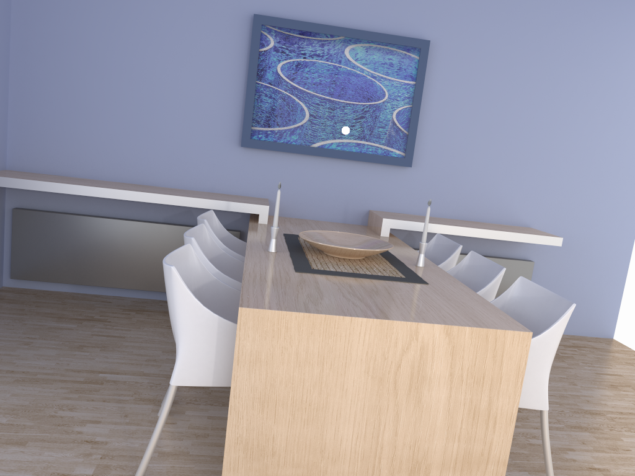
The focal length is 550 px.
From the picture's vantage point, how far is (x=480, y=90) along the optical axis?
407 centimetres

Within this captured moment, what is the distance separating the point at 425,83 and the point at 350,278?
2218mm

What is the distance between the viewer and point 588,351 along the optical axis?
4114 mm

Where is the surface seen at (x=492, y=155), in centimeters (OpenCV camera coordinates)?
(132, -62, 417)

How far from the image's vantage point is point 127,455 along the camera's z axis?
6.95ft

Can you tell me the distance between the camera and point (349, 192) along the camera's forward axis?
410 centimetres

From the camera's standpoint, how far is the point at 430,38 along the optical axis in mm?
3968

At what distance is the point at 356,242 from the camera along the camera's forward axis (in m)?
3.02

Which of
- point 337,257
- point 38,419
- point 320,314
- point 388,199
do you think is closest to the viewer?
point 320,314

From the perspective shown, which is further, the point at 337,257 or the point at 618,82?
the point at 618,82

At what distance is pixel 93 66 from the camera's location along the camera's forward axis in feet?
12.4

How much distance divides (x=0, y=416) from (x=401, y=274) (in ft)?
5.95

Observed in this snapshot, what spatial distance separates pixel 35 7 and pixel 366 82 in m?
2.29

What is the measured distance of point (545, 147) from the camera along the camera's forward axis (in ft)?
13.8

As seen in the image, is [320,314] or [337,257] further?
[337,257]

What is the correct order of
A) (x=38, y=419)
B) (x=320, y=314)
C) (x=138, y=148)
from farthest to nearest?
1. (x=138, y=148)
2. (x=38, y=419)
3. (x=320, y=314)

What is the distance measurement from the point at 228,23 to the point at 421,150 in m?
1.65

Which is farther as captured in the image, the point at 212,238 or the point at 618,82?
the point at 618,82

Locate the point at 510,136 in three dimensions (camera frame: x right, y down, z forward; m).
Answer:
(1.45, -0.77, 4.15)

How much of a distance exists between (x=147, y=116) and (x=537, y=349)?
9.79ft

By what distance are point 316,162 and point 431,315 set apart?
7.52 ft

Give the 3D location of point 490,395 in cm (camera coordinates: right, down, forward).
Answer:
(60, 55, 191)

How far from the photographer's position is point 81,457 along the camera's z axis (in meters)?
2.07
